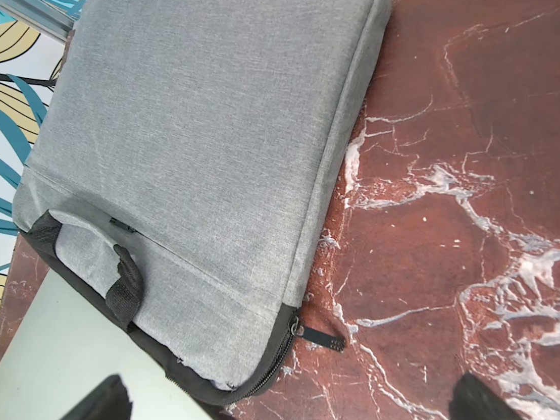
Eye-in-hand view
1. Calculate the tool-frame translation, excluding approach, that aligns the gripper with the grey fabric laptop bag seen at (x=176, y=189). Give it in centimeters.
Left: 10 cm, down: 3 cm.
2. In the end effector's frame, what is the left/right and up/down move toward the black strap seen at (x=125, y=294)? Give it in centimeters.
Left: 13 cm, down: 10 cm.
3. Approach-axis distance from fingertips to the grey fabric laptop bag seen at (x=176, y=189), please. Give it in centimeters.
Approx. 20 cm.
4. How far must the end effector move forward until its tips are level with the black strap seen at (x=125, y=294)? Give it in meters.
Approx. 0.15 m.
